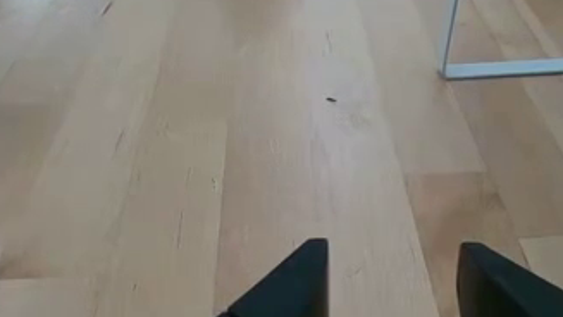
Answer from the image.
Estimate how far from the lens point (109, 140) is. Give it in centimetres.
Its depth is about 31.8 centimetres.
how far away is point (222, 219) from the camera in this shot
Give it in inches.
About 10.6 inches.
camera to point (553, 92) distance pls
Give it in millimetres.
About 343 millimetres from the camera.
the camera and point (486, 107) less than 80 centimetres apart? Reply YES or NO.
YES.
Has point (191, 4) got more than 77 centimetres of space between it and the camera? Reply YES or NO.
NO.
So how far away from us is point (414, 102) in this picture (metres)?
Depth: 0.339 metres.
